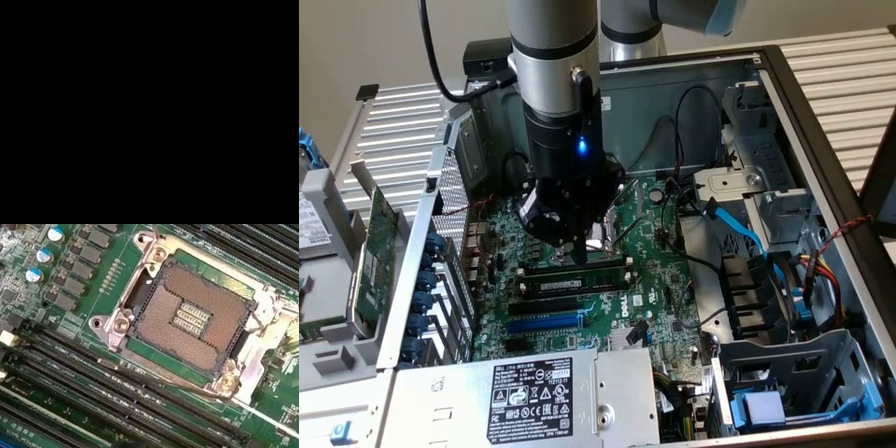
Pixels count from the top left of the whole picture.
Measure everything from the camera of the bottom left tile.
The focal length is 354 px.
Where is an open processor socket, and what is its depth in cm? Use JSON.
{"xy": [192, 318], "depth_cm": 20.7}
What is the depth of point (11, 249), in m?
0.208
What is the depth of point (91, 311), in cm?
20.8
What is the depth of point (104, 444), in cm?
20.7
